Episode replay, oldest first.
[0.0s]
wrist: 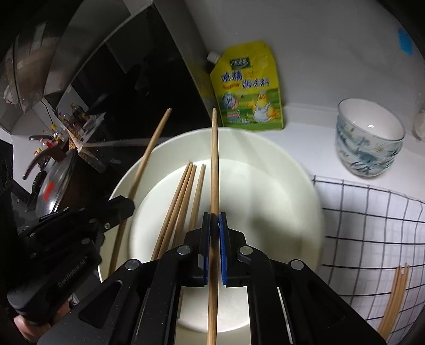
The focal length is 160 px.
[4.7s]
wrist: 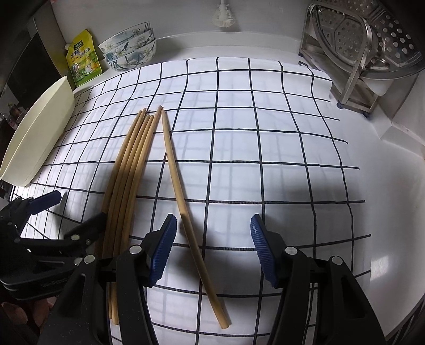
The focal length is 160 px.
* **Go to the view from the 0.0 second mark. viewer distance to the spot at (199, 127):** 31.1 cm.
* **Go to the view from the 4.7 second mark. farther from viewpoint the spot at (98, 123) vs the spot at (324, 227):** The spot at (98, 123).
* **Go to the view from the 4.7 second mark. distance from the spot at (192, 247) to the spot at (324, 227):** 11.6 cm.
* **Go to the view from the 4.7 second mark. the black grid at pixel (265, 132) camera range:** 16.2 cm.
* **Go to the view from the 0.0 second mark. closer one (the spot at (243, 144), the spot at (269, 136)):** The spot at (243, 144).
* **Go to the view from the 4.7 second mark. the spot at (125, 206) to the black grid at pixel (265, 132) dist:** 16.0 cm.
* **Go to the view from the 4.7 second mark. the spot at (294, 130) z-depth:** 16.0 cm.
